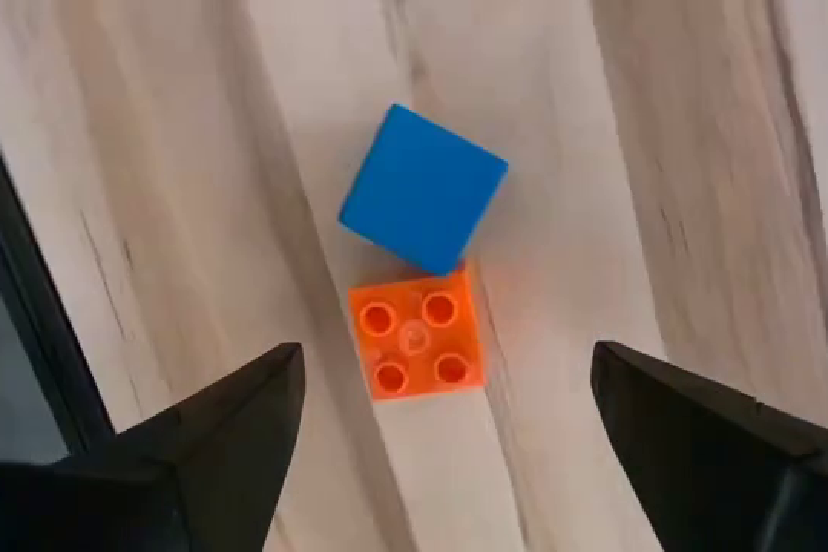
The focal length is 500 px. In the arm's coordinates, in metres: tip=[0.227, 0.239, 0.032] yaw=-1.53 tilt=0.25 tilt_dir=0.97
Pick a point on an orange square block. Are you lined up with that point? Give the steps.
Orange square block: pixel (417, 333)
Going straight down, the gripper lands at: (463, 334)
Gap right in the picture: about -0.012 m
Gap up in the picture: about -0.001 m
Picture right, in the arm's axes = (cos(yaw), sin(yaw)) = (cos(-1.53), sin(-1.53)) = (0.041, -0.999)
Picture up, in the arm's axes = (-sin(yaw), cos(yaw)) = (0.999, 0.041)
Move = gap right * picture right + gap up * picture up = -0.012 * (0.041, -0.999) + (-0.001) * (0.999, 0.041) = (-0.001, 0.012) m
Goal = tip + move = (0.227, 0.239) + (-0.001, 0.012) = (0.226, 0.251) m
Distance to move = sqrt((-0.001)^2 + 0.012^2) = 0.012 m
Lined up (within 0.02 m)? 0.012 < 0.02, so yes
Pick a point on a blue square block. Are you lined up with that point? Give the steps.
Blue square block: pixel (422, 187)
Going straight down, the gripper lands at: (463, 334)
Gap right in the picture: about -0.011 m
Gap up in the picture: about 0.036 m
Picture right, in the arm's axes = (cos(yaw), sin(yaw)) = (cos(-1.53), sin(-1.53)) = (0.041, -0.999)
Picture up, in the arm's axes = (-sin(yaw), cos(yaw)) = (0.999, 0.041)
Move = gap right * picture right + gap up * picture up = -0.011 * (0.041, -0.999) + 0.036 * (0.999, 0.041) = (0.036, 0.012) m
Goal = tip + move = (0.227, 0.239) + (0.036, 0.012) = (0.263, 0.251) m
Distance to move = sqrt(0.036^2 + 0.012^2) = 0.038 m
Lined up (within 0.02 m)? 0.038 >= 0.02, so no
